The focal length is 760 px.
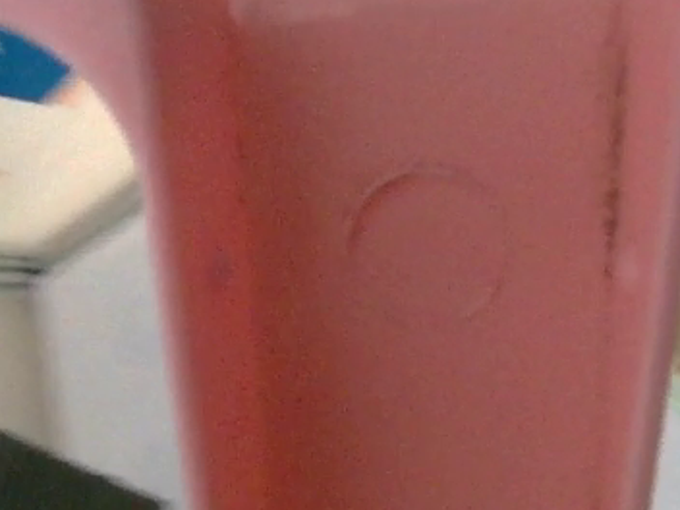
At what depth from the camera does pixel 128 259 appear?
777 millimetres

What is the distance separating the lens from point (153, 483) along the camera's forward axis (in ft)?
2.416

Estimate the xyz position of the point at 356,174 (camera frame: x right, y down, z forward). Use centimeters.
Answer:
(0.1, -0.5, 4.8)

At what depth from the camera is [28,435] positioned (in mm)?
926

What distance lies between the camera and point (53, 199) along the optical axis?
0.803 m

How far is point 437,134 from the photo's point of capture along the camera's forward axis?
48mm

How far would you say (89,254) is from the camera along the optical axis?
834 millimetres

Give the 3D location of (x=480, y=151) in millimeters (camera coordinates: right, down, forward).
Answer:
(9, -6, 48)

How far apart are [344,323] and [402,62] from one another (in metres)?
0.017

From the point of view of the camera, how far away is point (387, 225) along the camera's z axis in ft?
0.159

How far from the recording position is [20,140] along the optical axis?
2.186 ft

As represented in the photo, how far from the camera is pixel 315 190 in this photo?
48 mm

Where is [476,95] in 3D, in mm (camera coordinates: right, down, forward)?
(8, -10, 47)
